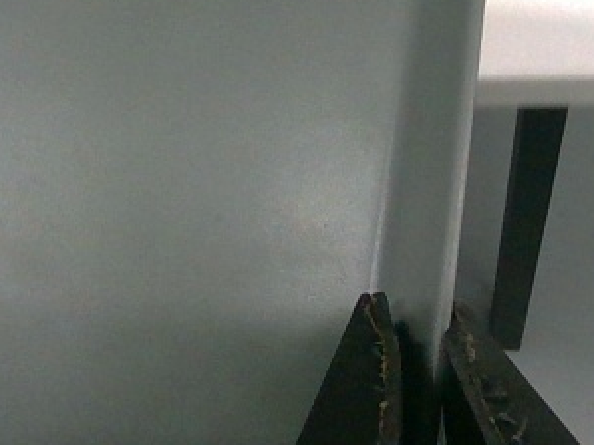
Question: Measure the point at <459, 348> to the point at <451, 44>, straight line. [centimeters]
Answer: The vector from the point at <459, 348> to the point at <451, 44> has a length of 4.4 cm.

Question: Measure the point at <185, 116> to the point at <211, 231>, straight line. [centimeters]
Answer: The vector from the point at <185, 116> to the point at <211, 231> has a length of 1.7 cm.

Question: Measure the point at <151, 416> to the point at <74, 231>, straight line. [centimeters]
Answer: The vector from the point at <151, 416> to the point at <74, 231> has a length of 2.7 cm.

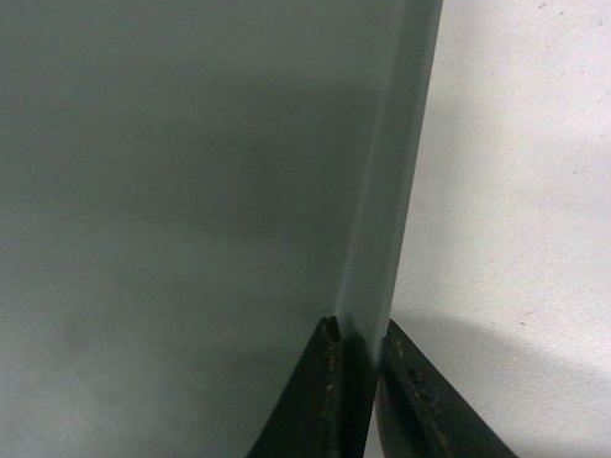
Question: Measure the point at <459, 157> to the point at <73, 404>, straight line. [centimeters]
Answer: The vector from the point at <459, 157> to the point at <73, 404> has a length of 10.7 cm.

Question: Measure the point at <217, 163> to the point at <568, 257>, straight line. [centimeters]
Answer: The vector from the point at <217, 163> to the point at <568, 257> has a length of 8.7 cm.

Question: Measure the point at <463, 263> to the point at <599, 437>, straight line. [centimeters]
Answer: The vector from the point at <463, 263> to the point at <599, 437> has a length of 4.7 cm.

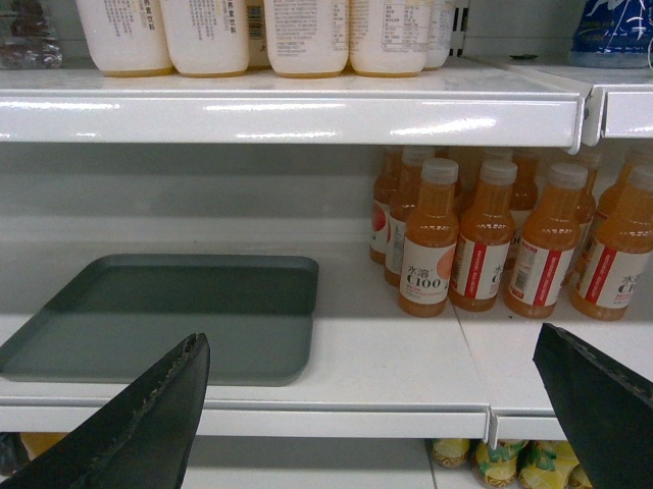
Question: Measure the point at <580, 395> to the point at <283, 248>, straight line. [centimeters]
Answer: The vector from the point at <580, 395> to the point at <283, 248> has a length of 60.4 cm.

Question: Measure the point at <597, 92> to the point at <279, 311>, straight line. [centimeters]
Answer: The vector from the point at <597, 92> to the point at <279, 311> has a length of 40.4 cm.

Question: Measure the point at <342, 30> to the point at <435, 38>, straight line. [centimeters]
Answer: The vector from the point at <342, 30> to the point at <435, 38> has a length of 8.3 cm.

